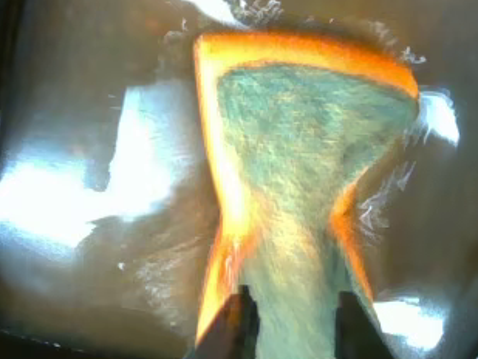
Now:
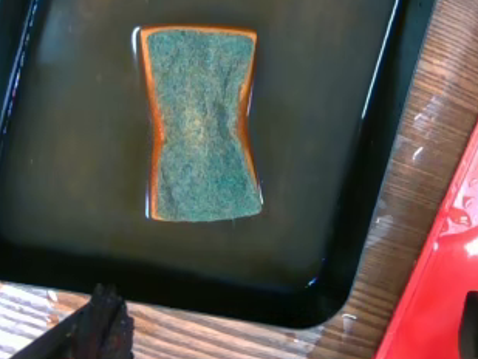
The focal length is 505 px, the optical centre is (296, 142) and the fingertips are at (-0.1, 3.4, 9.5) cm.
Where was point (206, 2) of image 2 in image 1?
out of view
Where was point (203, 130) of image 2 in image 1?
[304, 253]
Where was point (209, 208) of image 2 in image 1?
[301, 354]
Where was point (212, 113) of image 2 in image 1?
[321, 225]
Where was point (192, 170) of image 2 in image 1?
[279, 305]
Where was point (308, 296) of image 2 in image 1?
out of view
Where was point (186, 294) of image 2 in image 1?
out of view
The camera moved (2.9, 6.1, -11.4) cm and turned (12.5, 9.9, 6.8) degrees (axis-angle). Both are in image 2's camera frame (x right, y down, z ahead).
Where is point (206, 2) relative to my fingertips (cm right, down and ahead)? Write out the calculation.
In image 1: out of view, so can't triangulate
Depth by eye ~ 25.4 cm
Right of the camera = (x - centre x) * depth / focal length = (206 - 296) * 25.4 / 505 = -4.5 cm
Down from the camera = (y - centre y) * depth / focal length = (2 - 142) * 25.4 / 505 = -7.0 cm
From the fingertips = (right, down, depth) - fingertips = (-4.5, -7.0, 25.4) - (-0.1, 3.4, 9.5) = (-4.4, -10.4, 15.9) cm
If I closed now, would that point be between the fingertips? no
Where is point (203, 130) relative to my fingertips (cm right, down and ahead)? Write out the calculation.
In image 1: (304, 253)
Lens distortion: small
With the camera's turn undone = (304, 253) rotated by (-12.5, -9.9, -6.8) degrees = (234, 382)
Disparity in y = 382 - 130 = 252 px
Pixels from centre = 382 - 142 = 240 px
Depth = (focal length * move down - pixels from centre * move ahead) / disparity = (505 * 6.1 - 240 * (-11.4)) / 252 = (3080.5 - (-2736)) / 252 = 5816.5 / 252 = 23.1 cm
Right of the camera = (x - centre x) * depth / focal length = (203 - 296) * 23.1 / 505 = -4.3 cm
Down from the camera = (y - centre y) * depth / focal length = (130 - 142) * 23.1 / 505 = -0.5 cm
From the fingertips = (right, down, depth) - fingertips = (-4.3, -0.5, 23.1) - (-0.1, 3.4, 9.5) = (-4.2, -3.9, 13.6) cm
If I closed now, would that point be between the fingertips? no
